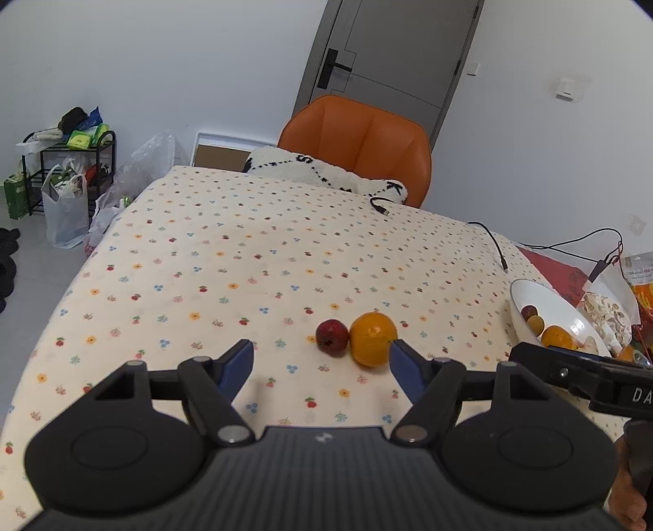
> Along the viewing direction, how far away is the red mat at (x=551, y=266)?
620 mm.
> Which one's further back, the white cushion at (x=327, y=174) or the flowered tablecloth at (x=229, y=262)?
The white cushion.
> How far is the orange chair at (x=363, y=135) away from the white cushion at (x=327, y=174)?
208 mm.
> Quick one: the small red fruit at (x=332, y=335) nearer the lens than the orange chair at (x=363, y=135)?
Yes.
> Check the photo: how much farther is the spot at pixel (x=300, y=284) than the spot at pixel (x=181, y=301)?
62 mm.
